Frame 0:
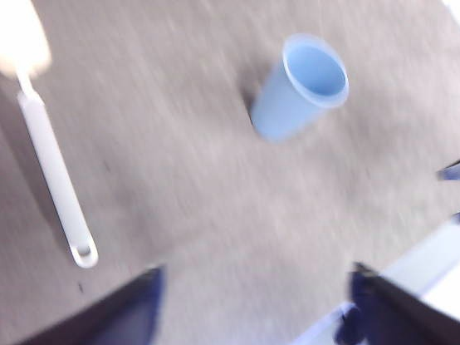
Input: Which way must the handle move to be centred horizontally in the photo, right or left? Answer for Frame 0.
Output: right
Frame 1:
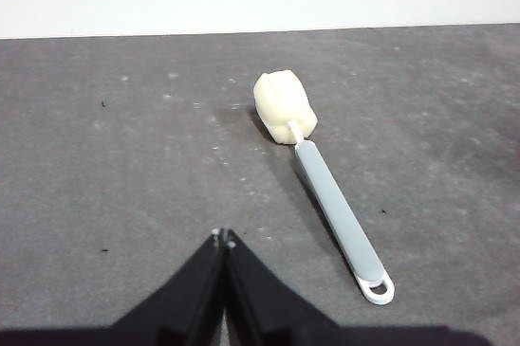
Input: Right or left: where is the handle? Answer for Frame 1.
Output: right
